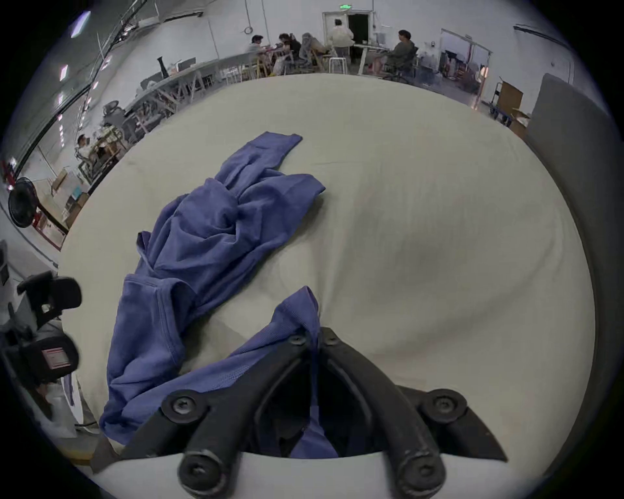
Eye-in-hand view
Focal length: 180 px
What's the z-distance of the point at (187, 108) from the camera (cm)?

Approximately 64.6 cm.

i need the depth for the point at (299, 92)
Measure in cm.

Approximately 46.0 cm.

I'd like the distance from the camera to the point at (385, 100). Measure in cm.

Approximately 39.0 cm.

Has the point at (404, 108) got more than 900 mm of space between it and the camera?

No.

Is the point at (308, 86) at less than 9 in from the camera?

No.

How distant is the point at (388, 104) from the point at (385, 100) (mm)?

Approximately 38 mm.

